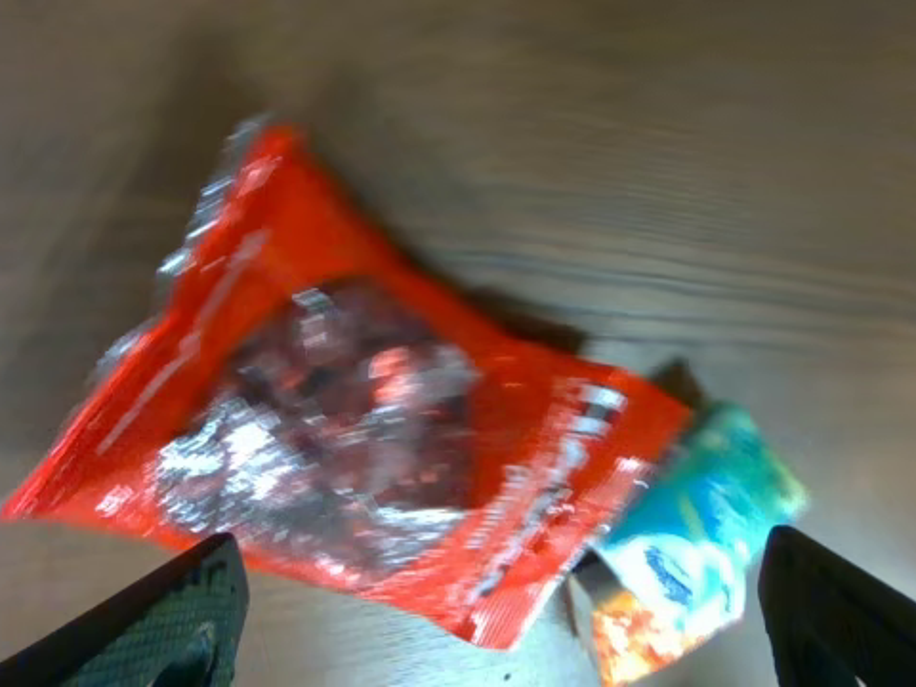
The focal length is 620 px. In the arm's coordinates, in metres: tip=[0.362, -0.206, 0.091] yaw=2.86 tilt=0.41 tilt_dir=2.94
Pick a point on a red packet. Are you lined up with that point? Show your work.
Red packet: at (352, 428)
Spot straight below the gripper: (390, 366)
Offset right in the image ~ -0.011 m
Offset up in the image ~ -0.016 m
Image right, in the arm's axes = (cos(yaw), sin(yaw)) = (cos(2.86), sin(2.86)) = (-0.961, 0.278)
Image up, in the arm's axes = (-sin(yaw), cos(yaw)) = (-0.278, -0.961)
Move = offset right * image right + offset up * image up = -0.011 * (-0.961, 0.278) + (-0.016) * (-0.278, -0.961) = (0.015, 0.012) m
New position = tip + move = (0.362, -0.206) + (0.015, 0.012) = (0.377, -0.194) m
Length of the move = sqrt(0.015**2 + 0.012**2) = 0.019 m
Lined up (within 0.02 m)? 0.019 < 0.02, so yes
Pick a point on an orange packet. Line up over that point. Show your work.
Orange packet: at (516, 430)
Spot straight below the gripper: (390, 366)
Offset right in the image ~ 0.036 m
Offset up in the image ~ -0.029 m
Image right, in the arm's axes = (cos(yaw), sin(yaw)) = (cos(2.86), sin(2.86)) = (-0.961, 0.278)
Image up, in the arm's axes = (-sin(yaw), cos(yaw)) = (-0.278, -0.961)
Move = offset right * image right + offset up * image up = 0.036 * (-0.961, 0.278) + (-0.029) * (-0.278, -0.961) = (-0.027, 0.038) m
New position = tip + move = (0.362, -0.206) + (-0.027, 0.038) = (0.335, -0.168) m
Length of the move = sqrt((-0.027)**2 + 0.038**2) = 0.047 m
Lined up before moving (within 0.02 m)? 0.047 >= 0.02, so no
